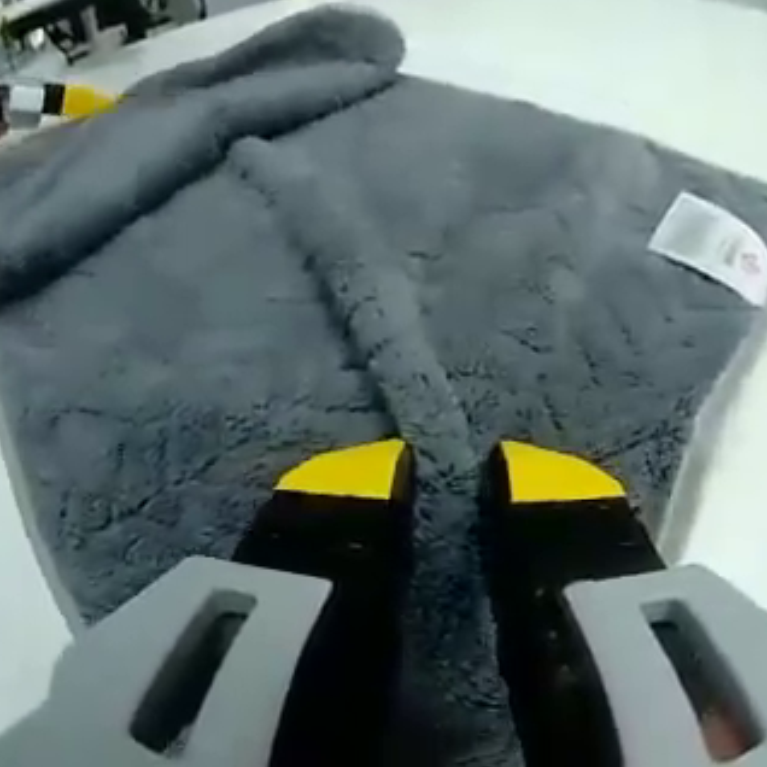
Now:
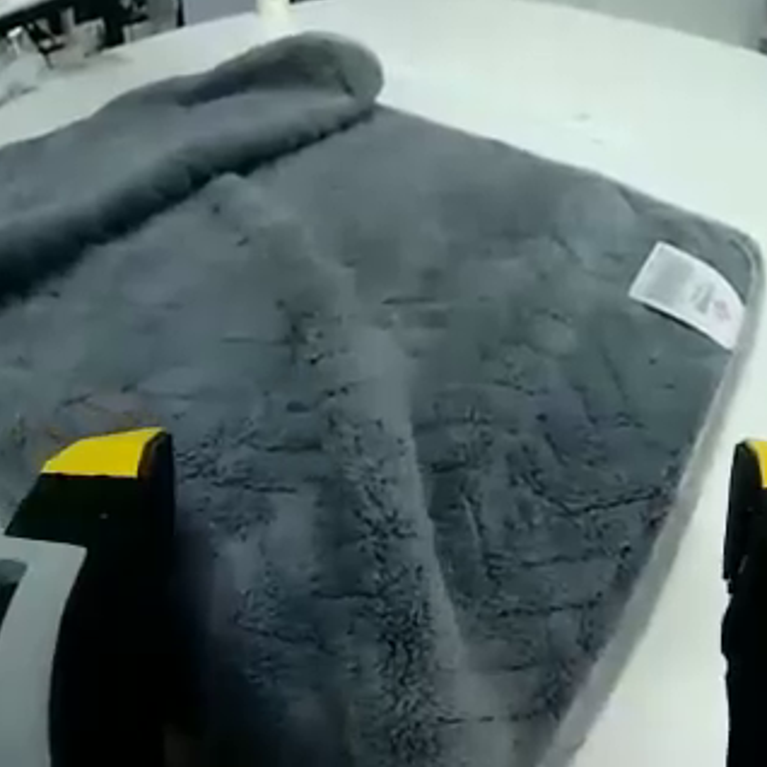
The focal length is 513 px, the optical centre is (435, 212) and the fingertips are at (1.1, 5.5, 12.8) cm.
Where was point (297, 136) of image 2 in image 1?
[321, 104]
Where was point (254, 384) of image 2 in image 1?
[296, 345]
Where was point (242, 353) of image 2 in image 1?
[277, 314]
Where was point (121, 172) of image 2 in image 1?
[149, 148]
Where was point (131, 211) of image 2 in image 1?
[160, 184]
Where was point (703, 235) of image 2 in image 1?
[732, 189]
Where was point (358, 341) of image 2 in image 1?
[393, 294]
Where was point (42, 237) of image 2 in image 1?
[73, 216]
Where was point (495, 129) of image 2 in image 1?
[517, 90]
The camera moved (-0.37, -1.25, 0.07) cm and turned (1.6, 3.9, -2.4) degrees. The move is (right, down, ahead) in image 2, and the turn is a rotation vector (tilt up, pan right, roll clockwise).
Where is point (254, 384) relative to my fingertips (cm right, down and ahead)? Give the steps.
In image 1: (296, 345)
Lens distortion: too large to triangulate
Estimated depth ≈ 15.8 cm
Right of the camera ≈ -6.1 cm
Down from the camera ≈ 5.8 cm
From the fingertips = (right, down, depth) - fingertips = (-6.1, 5.8, 15.8) - (1.1, 5.5, 12.8) = (-7.2, 0.3, 3.0) cm
Between the fingers? no
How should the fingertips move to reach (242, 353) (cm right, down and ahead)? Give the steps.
In image 1: (277, 314)
Lens distortion: too large to triangulate
Estimated depth ≈ 17.0 cm
Right of the camera ≈ -6.9 cm
Down from the camera ≈ 5.1 cm
From the fingertips = (right, down, depth) - fingertips = (-6.9, 5.1, 17.0) - (1.1, 5.5, 12.8) = (-8.0, -0.4, 4.2) cm
Between the fingers? no
